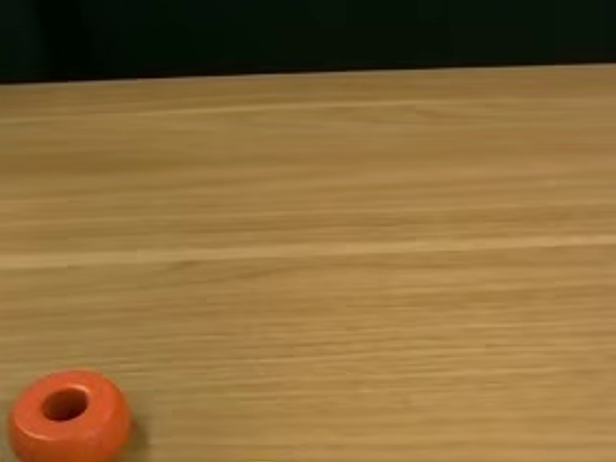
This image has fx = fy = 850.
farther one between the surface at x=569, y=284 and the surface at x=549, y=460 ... surface at x=569, y=284
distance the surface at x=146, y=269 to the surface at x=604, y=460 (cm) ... 22.0
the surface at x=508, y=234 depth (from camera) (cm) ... 43.0
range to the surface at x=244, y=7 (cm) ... 65.2
